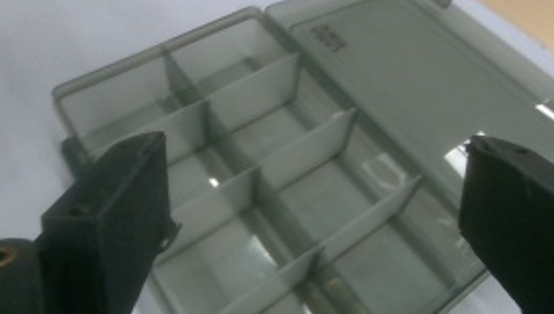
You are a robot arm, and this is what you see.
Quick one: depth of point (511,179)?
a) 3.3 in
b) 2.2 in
a)
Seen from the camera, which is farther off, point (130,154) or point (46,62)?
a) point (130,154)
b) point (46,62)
b)
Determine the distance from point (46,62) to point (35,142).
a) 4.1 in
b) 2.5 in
b)
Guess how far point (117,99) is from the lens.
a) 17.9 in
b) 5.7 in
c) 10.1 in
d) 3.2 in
c)
